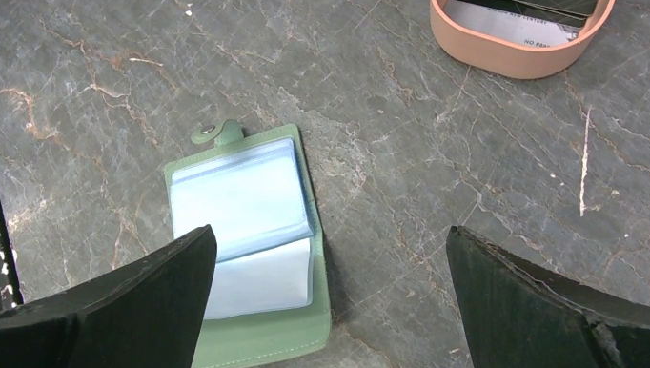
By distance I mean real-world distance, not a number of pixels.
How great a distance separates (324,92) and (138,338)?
22.9cm

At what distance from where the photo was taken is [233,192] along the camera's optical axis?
280mm

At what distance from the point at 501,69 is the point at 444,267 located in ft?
0.418

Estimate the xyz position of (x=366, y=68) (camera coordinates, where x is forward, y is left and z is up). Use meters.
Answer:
(0.291, -0.029, 0.082)

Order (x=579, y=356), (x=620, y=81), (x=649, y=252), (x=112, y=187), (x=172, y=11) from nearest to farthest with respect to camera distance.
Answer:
(x=579, y=356) → (x=649, y=252) → (x=620, y=81) → (x=112, y=187) → (x=172, y=11)

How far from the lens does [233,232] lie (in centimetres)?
27.3

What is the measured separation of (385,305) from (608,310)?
0.184 m

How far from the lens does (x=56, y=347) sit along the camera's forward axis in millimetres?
65

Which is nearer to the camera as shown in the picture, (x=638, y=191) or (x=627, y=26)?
(x=638, y=191)

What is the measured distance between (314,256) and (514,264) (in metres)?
0.160

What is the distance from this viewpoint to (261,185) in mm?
276

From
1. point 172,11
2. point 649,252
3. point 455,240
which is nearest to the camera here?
point 455,240

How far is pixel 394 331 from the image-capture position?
0.800 ft

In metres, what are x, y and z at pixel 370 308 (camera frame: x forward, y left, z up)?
(0.251, -0.028, -0.076)

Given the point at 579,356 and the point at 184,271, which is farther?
the point at 184,271

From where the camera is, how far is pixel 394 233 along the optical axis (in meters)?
0.258

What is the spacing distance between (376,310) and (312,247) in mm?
55

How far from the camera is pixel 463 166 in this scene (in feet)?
0.847

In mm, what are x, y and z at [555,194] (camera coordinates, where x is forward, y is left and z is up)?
(241, -137, -7)

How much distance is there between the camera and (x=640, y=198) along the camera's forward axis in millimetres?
230

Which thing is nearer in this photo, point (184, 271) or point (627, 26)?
point (184, 271)

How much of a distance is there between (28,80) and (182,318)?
35.5 cm

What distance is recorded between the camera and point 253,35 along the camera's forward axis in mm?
320
